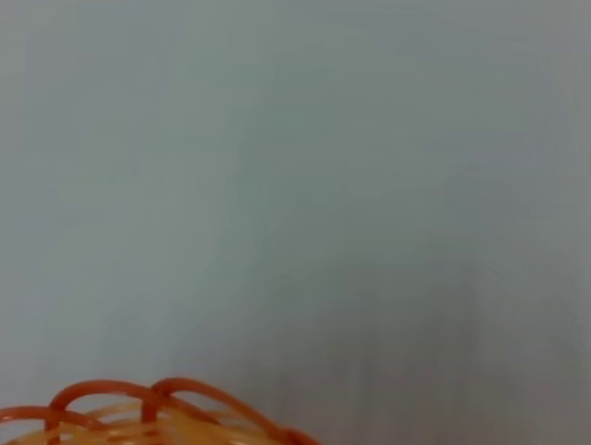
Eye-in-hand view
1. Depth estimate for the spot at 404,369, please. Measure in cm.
about 25.3 cm
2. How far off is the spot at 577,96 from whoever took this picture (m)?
about 0.251 m
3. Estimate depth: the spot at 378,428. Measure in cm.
about 25.1 cm
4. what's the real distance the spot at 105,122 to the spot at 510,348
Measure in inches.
about 7.5 in
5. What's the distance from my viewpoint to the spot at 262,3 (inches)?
about 13.1 in
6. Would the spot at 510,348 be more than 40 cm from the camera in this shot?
no
